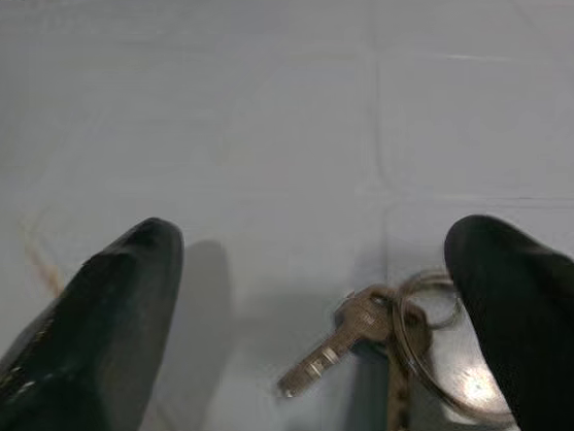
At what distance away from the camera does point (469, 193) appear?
0.161 meters

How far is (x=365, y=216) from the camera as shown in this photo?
14.8 cm

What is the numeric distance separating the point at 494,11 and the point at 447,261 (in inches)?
11.20

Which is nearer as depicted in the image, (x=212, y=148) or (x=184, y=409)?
(x=184, y=409)

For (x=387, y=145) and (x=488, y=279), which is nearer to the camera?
(x=488, y=279)

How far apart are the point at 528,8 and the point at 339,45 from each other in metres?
0.185

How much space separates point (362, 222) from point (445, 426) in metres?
0.067

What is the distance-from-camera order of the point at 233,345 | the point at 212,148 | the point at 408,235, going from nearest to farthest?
the point at 233,345, the point at 408,235, the point at 212,148

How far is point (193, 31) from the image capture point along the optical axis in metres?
0.237

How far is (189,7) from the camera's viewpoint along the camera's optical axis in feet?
0.855

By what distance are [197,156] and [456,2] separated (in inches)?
10.24

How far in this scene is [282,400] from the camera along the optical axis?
0.340ft

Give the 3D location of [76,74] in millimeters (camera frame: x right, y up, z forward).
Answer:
(-99, 67, 196)

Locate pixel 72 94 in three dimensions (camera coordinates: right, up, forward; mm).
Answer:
(-95, 54, 184)

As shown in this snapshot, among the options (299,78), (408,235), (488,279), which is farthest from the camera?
(299,78)

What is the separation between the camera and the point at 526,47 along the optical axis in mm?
265

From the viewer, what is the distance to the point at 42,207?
0.455ft

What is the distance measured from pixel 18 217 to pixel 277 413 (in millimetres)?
104

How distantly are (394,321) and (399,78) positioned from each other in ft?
0.485

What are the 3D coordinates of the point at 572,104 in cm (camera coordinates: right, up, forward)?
(15.1, 5.8, 21.8)

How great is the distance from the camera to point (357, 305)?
120 millimetres

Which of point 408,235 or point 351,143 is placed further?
point 351,143

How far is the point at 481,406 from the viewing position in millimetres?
104
